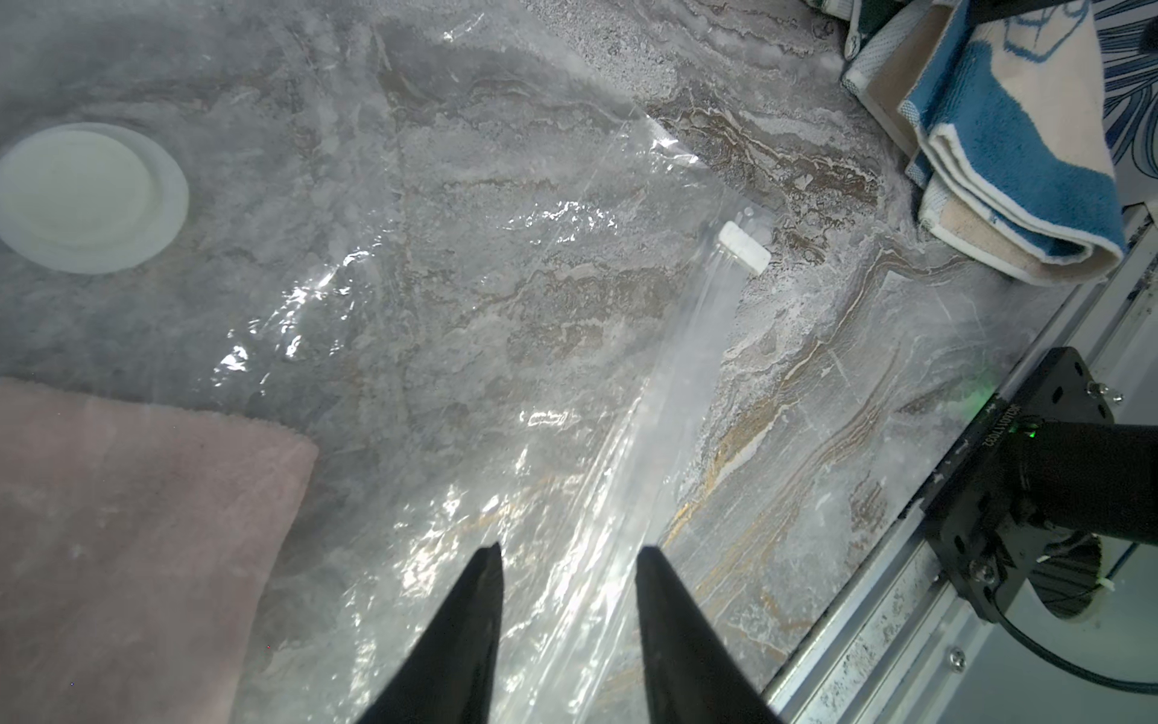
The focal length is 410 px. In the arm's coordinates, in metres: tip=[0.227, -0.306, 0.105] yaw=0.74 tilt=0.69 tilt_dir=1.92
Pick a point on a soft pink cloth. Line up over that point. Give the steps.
Soft pink cloth: at (151, 499)
Going straight down, the gripper lands at: (511, 499)
Offset right in the picture ≈ -0.131 m
Offset up in the picture ≈ 0.006 m
Picture right, in the arm's axes = (cos(yaw), sin(yaw)) = (cos(0.74), sin(0.74)) = (0.738, 0.674)
Picture up, in the arm's axes = (-sin(yaw), cos(yaw)) = (-0.674, 0.738)
Move = offset right × picture right + offset up × picture up = -0.131 × (0.738, 0.674) + 0.006 × (-0.674, 0.738) = (-0.101, -0.084) m
Goal = tip + move = (0.227, -0.306) + (-0.101, -0.084) = (0.126, -0.390) m
Length of the move = √((-0.101)² + (-0.084)²) = 0.131 m
Lined up already (within 0.02 m)? 0.131 ≥ 0.02, so no
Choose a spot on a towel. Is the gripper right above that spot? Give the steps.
Towel: at (1003, 101)
Going straight down, the gripper lands at: (511, 499)
Offset right in the picture ≈ 0.288 m
Offset up in the picture ≈ 0.210 m
Picture right, in the arm's axes = (cos(yaw), sin(yaw)) = (cos(0.74), sin(0.74)) = (0.738, 0.674)
Picture up, in the arm's axes = (-sin(yaw), cos(yaw)) = (-0.674, 0.738)
Move = offset right × picture right + offset up × picture up = 0.288 × (0.738, 0.674) + 0.210 × (-0.674, 0.738) = (0.071, 0.349) m
Goal = tip + move = (0.227, -0.306) + (0.071, 0.349) = (0.298, 0.043) m
Length of the move = √(0.071² + 0.349²) = 0.356 m
Lined up (within 0.02 m)? 0.356 ≥ 0.02, so no
